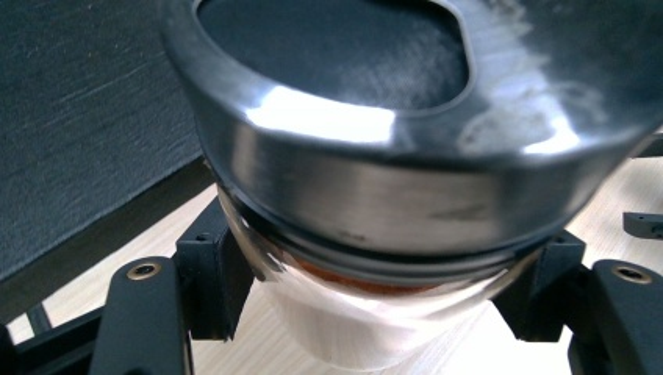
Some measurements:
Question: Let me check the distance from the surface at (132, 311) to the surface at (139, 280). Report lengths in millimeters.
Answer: They're about 9 mm apart.

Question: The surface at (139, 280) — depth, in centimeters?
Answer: That's 6.6 cm.

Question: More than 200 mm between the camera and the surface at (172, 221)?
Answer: Yep

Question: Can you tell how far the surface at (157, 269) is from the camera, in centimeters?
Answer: Maybe 6.9 cm.

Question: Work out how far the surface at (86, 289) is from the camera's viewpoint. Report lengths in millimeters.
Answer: The camera is 345 mm from the surface at (86, 289).

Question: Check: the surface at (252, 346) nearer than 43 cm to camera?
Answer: Yep

